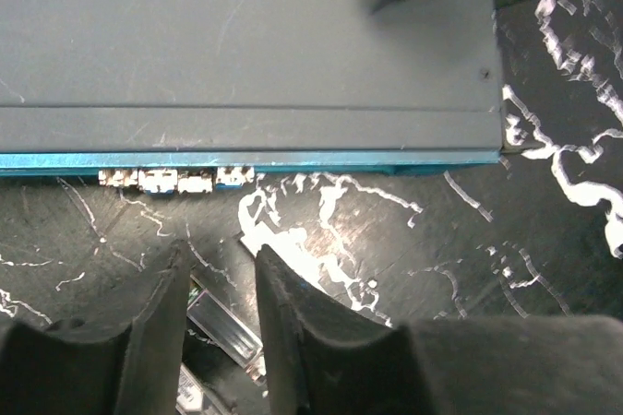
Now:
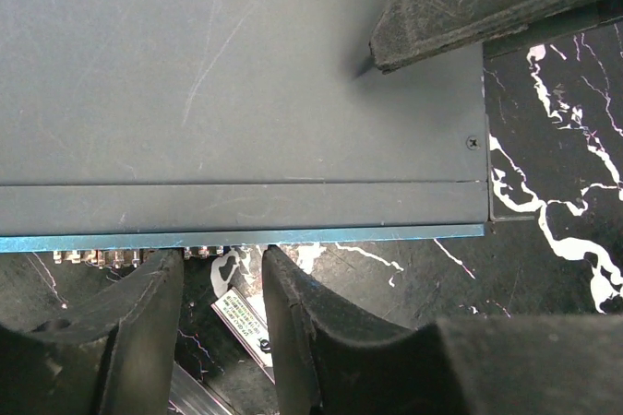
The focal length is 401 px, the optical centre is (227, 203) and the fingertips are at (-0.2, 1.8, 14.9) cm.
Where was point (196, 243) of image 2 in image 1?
[230, 161]
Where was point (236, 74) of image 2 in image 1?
[265, 8]
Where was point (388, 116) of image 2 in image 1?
[406, 49]
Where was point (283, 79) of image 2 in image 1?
[306, 15]
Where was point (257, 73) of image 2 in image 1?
[284, 7]
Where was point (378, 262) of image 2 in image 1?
[397, 204]
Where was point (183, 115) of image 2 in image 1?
[217, 45]
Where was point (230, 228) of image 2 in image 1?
[261, 148]
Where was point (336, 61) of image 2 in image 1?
out of view
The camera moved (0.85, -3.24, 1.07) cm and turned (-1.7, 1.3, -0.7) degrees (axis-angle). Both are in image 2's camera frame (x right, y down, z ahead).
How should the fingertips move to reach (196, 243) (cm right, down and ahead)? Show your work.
In image 1: (230, 161)
Lens distortion: small
With the camera's turn undone = (230, 161) rotated by (1.7, -1.3, 0.7) degrees = (221, 149)
Shift in y = 149 − 243 = -94 px
Pixels from centre = 149 − 203 = -54 px
Depth = (focal length × move down − pixels from centre × move ahead) / shift = (401 × (-3.24) − (-54) × 1.07) / (-94) = (-1299.24 − (-57.78)) / (-94) = -1241.46 / (-94) = 13.2 cm
Right of the camera = (x − centre x) × depth / focal length = (196 − 227) × 13.2 / 401 = -1.0 cm
Down from the camera = (y − centre y) × depth / focal length = (243 − 203) × 13.2 / 401 = 1.3 cm
Offset = (right, down, depth) − fingertips = (-1.0, 1.3, 13.2) − (-0.2, 1.8, 14.9) = (-0.8, -0.5, -1.7) cm
Would the fingertips close on that exact spot? maybe
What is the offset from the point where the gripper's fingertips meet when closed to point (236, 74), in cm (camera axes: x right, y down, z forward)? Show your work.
In image 1: (265, 8)
Lens distortion: small
With the camera's turn undone = (265, 8) rotated by (1.7, -1.3, 0.7) degrees = (259, -6)
Shift in y = -6 − 74 = -80 px
Pixels from centre = -6 − 203 = -209 px
Depth = (focal length × move down − pixels from centre × move ahead) / shift = (401 × (-3.24) − (-209) × 1.07) / (-80) = (-1299.24 − (-223.63)) / (-80) = -1075.61 / (-80) = 13.4 cm
Right of the camera = (x − centre x) × depth / focal length = (236 − 227) × 13.4 / 401 = 0.3 cm
Down from the camera = (y − centre y) × depth / focal length = (74 − 203) × 13.4 / 401 = -4.3 cm
Offset = (right, down, depth) − fingertips = (0.3, -4.3, 13.4) − (-0.2, 1.8, 14.9) = (0.5, -6.1, -1.5) cm
Would the fingertips close on that exact spot? no
